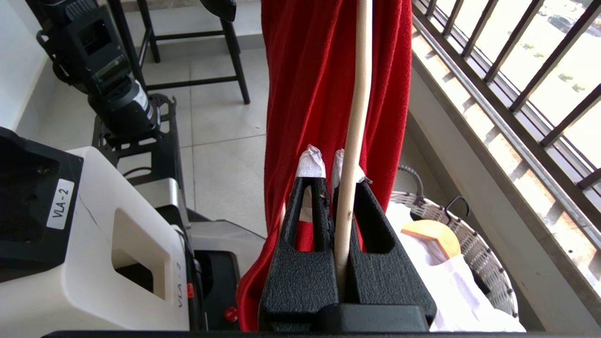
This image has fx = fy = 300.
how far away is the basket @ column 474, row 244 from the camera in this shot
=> 0.627 m
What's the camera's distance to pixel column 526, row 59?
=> 0.836 m
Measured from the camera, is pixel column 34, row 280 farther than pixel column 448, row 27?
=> no
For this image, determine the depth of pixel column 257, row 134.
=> 1.256 m
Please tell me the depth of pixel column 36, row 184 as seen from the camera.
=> 0.222 m
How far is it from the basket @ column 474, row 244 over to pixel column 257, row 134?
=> 0.884 m
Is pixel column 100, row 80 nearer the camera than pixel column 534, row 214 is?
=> yes
